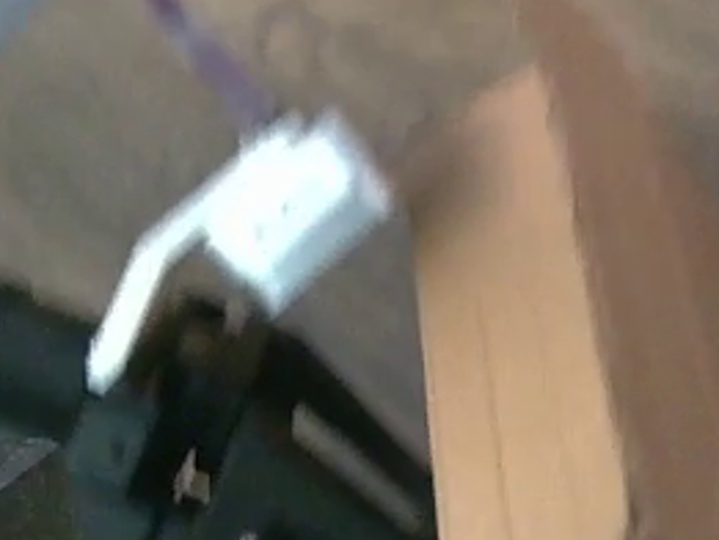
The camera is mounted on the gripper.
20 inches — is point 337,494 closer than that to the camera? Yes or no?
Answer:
yes
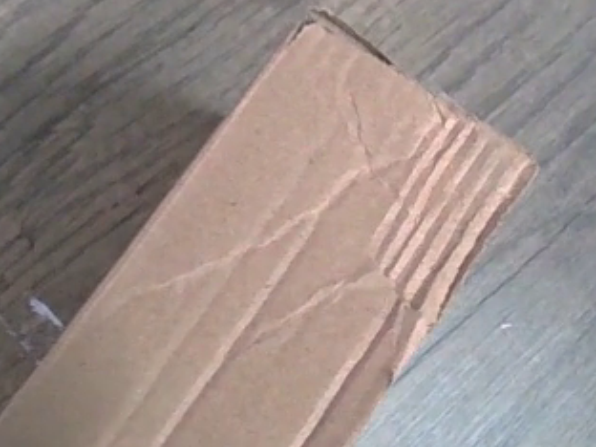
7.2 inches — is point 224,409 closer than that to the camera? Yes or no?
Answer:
yes
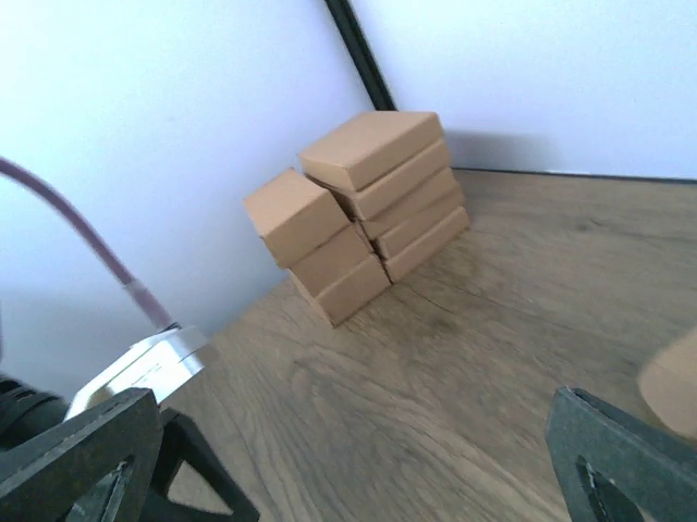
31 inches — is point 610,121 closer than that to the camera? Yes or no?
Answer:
yes
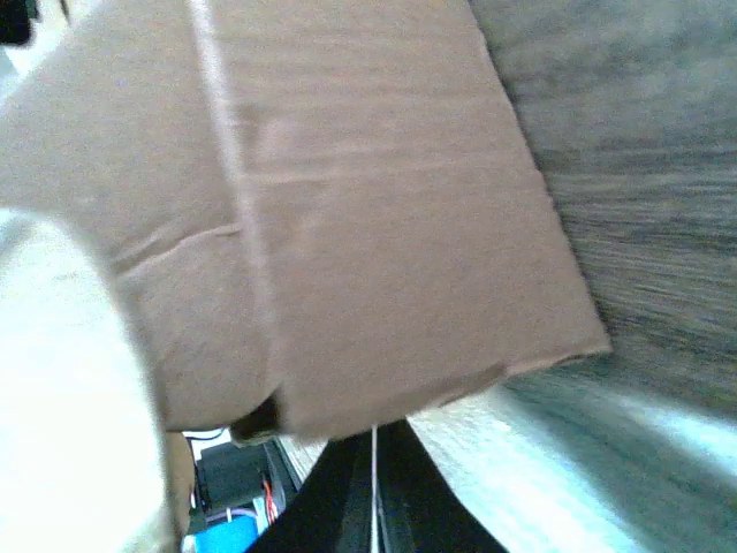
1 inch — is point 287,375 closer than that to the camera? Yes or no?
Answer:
no
